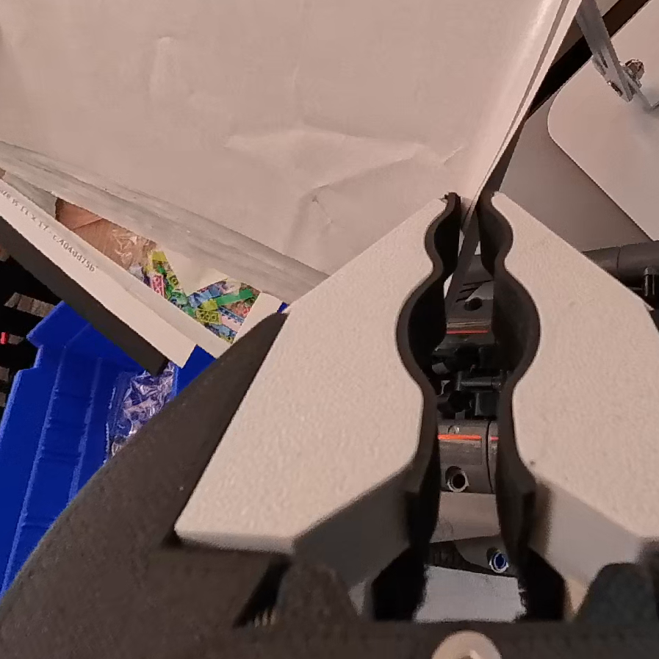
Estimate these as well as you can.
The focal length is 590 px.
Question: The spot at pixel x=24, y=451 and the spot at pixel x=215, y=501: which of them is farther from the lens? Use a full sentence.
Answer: Of the spot at pixel x=24, y=451 and the spot at pixel x=215, y=501, the more remote from the camera is the spot at pixel x=24, y=451.

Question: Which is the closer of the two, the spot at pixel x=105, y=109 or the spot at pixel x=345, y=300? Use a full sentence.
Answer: The spot at pixel x=105, y=109 and the spot at pixel x=345, y=300 differ in depth, and the closer of them is the spot at pixel x=345, y=300.

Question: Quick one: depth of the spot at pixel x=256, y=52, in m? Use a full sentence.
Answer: The spot at pixel x=256, y=52 has a depth from the camera of 0.158 metres.

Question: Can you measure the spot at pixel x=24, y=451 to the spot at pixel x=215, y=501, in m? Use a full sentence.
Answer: Between the spot at pixel x=24, y=451 and the spot at pixel x=215, y=501, the distance is 0.453 metres.

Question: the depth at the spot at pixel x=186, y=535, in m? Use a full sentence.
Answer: Along the camera's viewing axis, the spot at pixel x=186, y=535 is 0.072 metres out.

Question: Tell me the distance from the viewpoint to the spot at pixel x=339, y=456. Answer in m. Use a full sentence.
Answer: The spot at pixel x=339, y=456 is at a depth of 0.076 metres.

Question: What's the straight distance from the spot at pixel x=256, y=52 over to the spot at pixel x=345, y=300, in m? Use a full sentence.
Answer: Taking depth into account, the spot at pixel x=256, y=52 and the spot at pixel x=345, y=300 are 0.093 metres apart.

